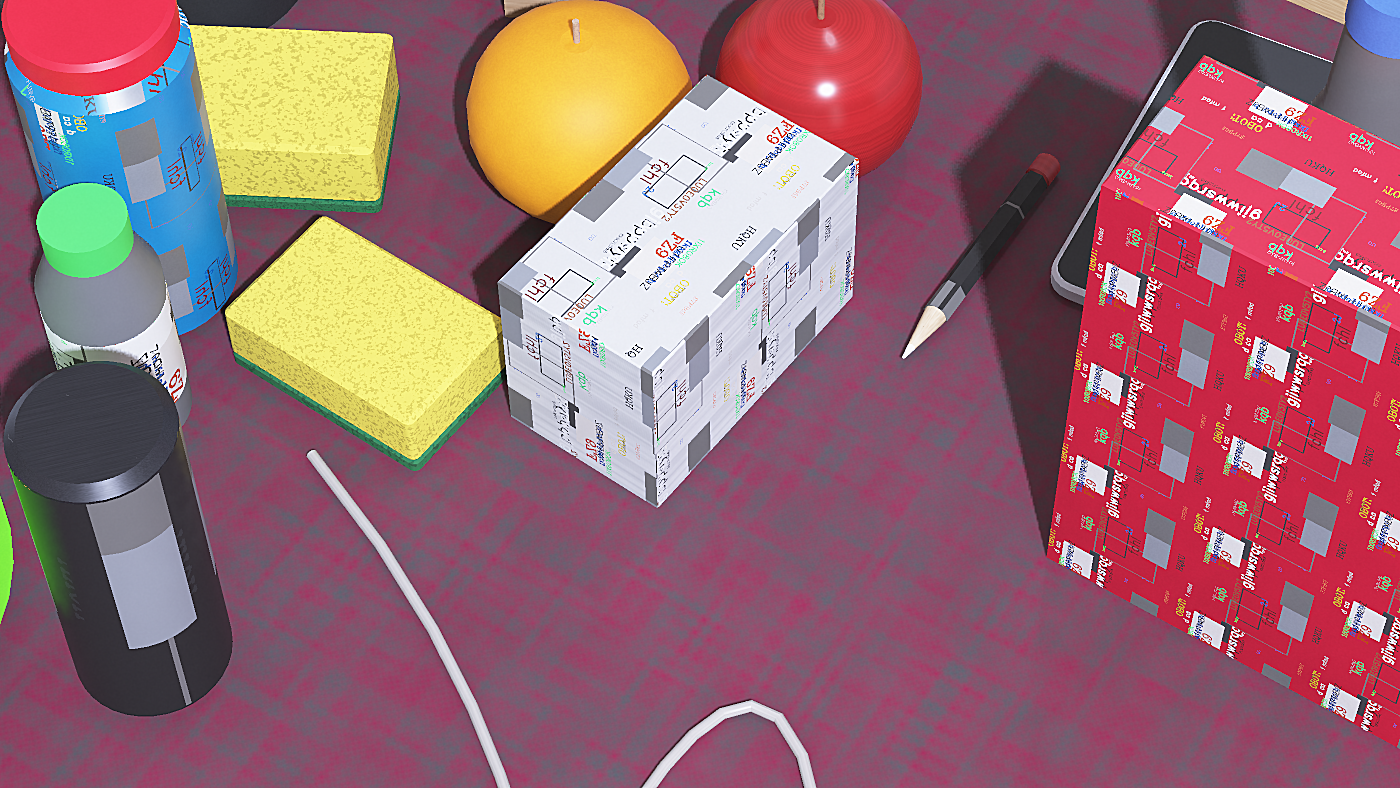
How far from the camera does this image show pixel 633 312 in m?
1.031

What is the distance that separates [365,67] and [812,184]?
0.635 ft

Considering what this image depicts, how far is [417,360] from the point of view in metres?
1.080

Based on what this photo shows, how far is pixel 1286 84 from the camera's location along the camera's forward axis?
1.183 meters

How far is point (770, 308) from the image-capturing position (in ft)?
3.519

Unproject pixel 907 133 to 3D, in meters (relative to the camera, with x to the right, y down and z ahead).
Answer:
(0.077, -0.096, 1.143)

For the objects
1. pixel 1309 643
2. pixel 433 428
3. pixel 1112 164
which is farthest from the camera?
pixel 1112 164

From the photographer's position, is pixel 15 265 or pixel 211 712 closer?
pixel 211 712

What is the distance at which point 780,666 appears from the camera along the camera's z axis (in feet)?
3.416

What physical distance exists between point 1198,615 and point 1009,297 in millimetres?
157

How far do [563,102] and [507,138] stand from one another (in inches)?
1.00

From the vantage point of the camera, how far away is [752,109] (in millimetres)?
1084

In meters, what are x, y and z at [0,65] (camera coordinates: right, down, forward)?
(-0.272, -0.128, 1.206)

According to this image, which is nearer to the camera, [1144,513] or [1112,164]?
[1144,513]

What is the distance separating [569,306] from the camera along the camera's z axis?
3.389ft

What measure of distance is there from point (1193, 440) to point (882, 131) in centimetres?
21.2

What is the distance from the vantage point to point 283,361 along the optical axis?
1.092m
